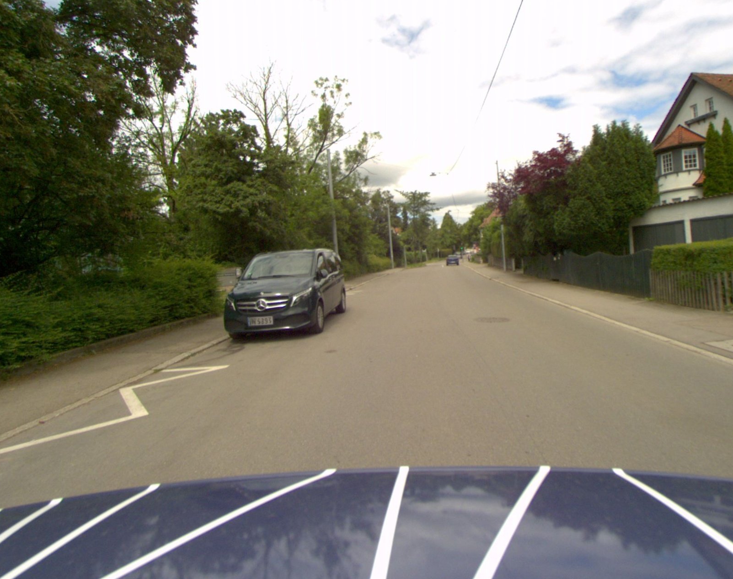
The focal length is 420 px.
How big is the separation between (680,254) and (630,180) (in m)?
6.99

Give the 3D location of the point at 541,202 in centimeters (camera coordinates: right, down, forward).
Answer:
(738, -362, 1652)

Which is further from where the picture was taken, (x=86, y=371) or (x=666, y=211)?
(x=666, y=211)

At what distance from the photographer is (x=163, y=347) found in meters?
9.19

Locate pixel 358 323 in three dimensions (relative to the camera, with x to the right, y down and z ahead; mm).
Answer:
(-132, 838, 10748)

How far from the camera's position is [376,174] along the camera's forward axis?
3427cm

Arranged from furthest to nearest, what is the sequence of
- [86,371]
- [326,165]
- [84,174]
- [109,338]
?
[326,165], [109,338], [84,174], [86,371]

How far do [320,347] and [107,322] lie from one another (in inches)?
161

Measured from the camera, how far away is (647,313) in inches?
351

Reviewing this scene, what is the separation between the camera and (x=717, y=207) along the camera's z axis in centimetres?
1230

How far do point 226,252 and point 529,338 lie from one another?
59.6 feet

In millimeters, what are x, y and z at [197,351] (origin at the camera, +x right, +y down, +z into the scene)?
(-3233, 1189, 8622)

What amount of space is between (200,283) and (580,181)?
13.3 m

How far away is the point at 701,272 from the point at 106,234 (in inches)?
497

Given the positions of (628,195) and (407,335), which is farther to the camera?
(628,195)

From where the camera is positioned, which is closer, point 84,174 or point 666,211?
point 84,174

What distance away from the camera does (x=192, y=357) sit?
8.13 meters

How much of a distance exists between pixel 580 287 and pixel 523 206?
17.9 feet

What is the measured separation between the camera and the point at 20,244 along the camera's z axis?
982 cm

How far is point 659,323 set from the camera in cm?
798

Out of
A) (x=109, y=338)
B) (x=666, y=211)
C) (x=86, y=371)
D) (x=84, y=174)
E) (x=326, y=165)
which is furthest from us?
(x=326, y=165)

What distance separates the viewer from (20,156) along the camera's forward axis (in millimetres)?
6531

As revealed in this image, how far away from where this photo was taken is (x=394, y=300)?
50.8 ft
